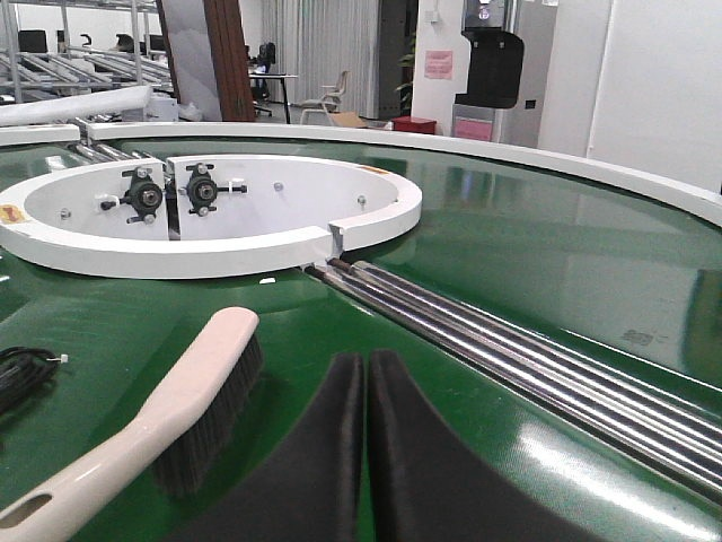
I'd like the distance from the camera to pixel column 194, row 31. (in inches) about 80.5 inches
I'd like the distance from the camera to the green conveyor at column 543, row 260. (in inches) about 29.5 inches
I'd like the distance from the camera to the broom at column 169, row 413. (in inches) about 12.1 inches
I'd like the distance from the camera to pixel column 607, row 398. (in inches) about 17.5 inches
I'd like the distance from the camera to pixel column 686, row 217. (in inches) about 38.4 inches
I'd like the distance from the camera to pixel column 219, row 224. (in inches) about 45.7 inches
